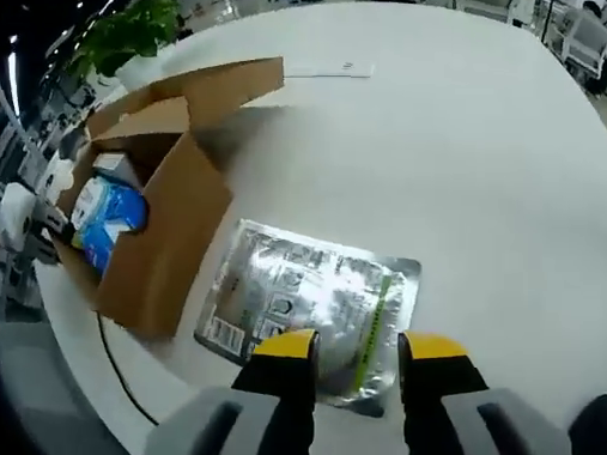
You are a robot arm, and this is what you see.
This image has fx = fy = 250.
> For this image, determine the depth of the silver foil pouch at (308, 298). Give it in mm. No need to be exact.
185
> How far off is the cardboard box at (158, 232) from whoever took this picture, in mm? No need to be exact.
166
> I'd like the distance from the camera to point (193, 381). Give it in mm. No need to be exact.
172
